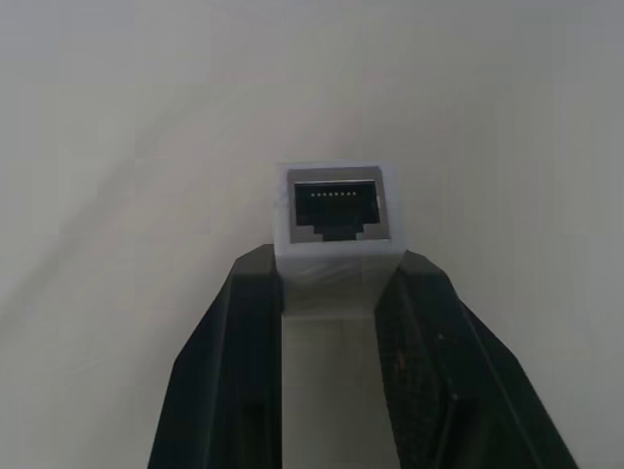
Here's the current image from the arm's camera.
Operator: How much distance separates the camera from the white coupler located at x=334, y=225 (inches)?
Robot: 3.1 in
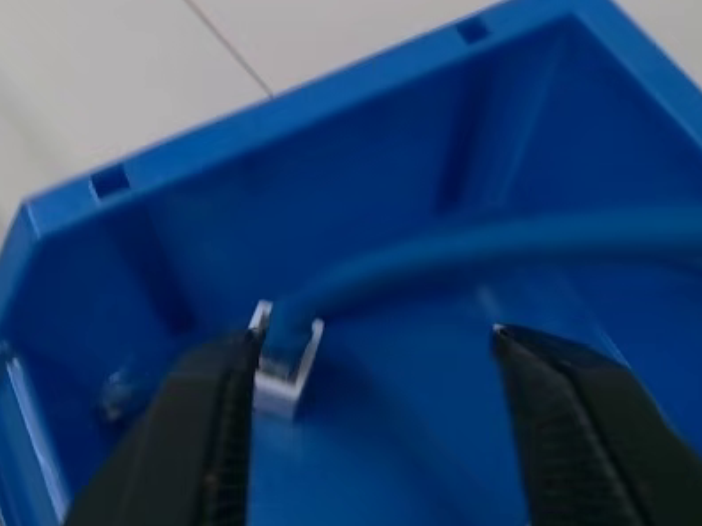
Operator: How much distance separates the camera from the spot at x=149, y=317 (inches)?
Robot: 7.1 in
